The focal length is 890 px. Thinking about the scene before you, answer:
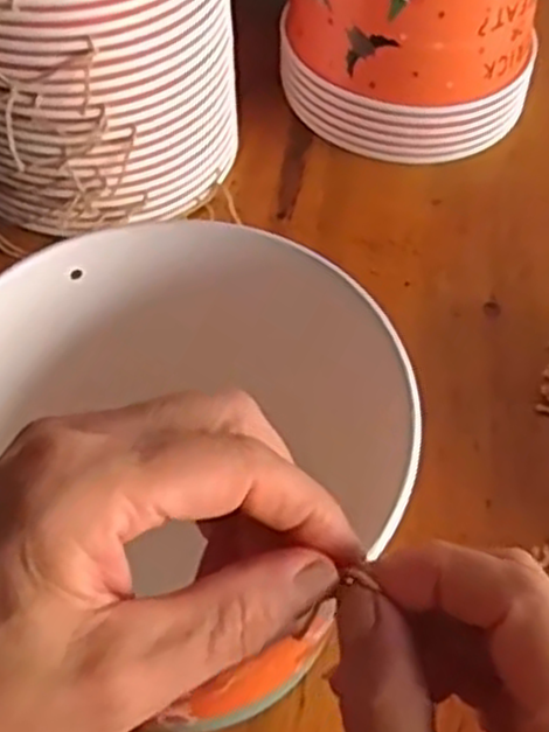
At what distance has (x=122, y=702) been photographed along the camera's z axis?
7.63 inches

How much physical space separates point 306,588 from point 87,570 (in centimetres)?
5.2

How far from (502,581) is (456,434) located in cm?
24.4

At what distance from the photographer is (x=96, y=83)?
423 millimetres

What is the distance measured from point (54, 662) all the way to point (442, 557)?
87 millimetres

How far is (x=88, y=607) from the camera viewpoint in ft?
0.639

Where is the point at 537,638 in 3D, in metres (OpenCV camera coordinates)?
(0.056, 0.058, 0.194)

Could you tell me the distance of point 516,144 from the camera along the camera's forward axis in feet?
1.843

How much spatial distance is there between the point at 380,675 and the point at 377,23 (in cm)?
38.4

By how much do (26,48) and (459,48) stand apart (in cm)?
23.7

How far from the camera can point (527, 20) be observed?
50.6 cm

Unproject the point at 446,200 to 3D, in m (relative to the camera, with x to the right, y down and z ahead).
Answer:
(0.105, -0.101, 0.533)

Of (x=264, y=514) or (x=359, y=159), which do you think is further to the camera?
(x=359, y=159)

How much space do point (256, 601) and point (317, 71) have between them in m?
0.398

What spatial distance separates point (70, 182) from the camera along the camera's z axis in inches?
18.52

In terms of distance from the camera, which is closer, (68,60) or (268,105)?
(68,60)

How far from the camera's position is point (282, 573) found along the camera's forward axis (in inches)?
8.33

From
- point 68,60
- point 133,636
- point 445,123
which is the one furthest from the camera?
point 445,123

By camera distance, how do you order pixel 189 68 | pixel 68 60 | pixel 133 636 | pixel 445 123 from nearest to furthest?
pixel 133 636, pixel 68 60, pixel 189 68, pixel 445 123

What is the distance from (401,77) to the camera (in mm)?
506

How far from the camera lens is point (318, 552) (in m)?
0.217

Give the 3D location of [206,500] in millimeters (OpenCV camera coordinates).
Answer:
(-15, 30, 203)

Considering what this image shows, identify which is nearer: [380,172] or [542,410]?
[542,410]
